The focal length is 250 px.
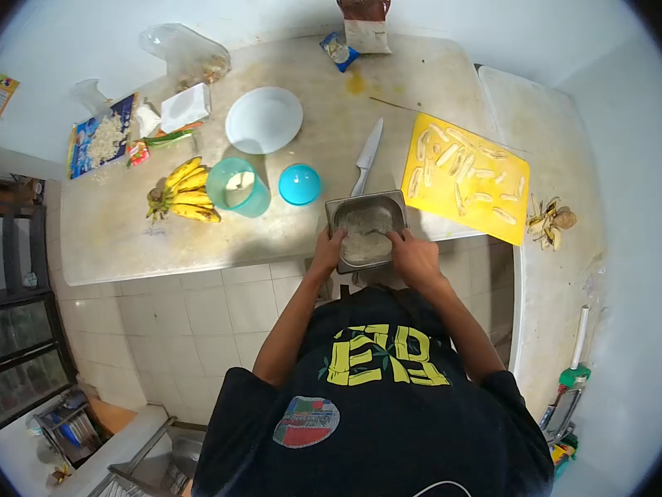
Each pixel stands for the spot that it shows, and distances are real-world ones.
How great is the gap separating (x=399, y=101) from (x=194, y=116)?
2.011ft

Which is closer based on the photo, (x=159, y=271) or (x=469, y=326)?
(x=469, y=326)

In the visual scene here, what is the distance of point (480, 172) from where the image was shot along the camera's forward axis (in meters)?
0.64

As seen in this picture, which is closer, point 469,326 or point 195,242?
point 469,326

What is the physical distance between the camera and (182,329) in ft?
4.25

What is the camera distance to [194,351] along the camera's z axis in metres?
1.31

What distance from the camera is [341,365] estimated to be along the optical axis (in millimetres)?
327

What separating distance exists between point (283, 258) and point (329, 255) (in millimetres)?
202

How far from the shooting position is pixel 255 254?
65.5 cm

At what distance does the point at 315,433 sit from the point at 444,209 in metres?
0.63

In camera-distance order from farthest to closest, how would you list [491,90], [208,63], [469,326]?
[491,90], [208,63], [469,326]

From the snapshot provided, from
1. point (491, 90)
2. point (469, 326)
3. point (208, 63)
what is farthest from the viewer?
point (491, 90)

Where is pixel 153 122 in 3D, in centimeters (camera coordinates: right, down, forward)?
(-57.3, -41.0, 59.7)

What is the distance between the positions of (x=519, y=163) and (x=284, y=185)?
758 mm

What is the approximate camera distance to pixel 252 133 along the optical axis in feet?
2.04

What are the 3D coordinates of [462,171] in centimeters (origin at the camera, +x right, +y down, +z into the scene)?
(38.3, -22.3, 64.3)

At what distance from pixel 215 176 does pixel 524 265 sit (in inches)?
36.67

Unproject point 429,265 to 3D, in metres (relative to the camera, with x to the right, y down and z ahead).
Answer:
(0.184, 0.031, 0.447)

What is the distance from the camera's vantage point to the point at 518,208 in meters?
0.64

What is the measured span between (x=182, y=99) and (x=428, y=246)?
795 millimetres

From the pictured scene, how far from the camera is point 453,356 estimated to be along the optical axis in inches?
14.45

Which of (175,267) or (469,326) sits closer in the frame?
(469,326)

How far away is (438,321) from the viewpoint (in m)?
0.44
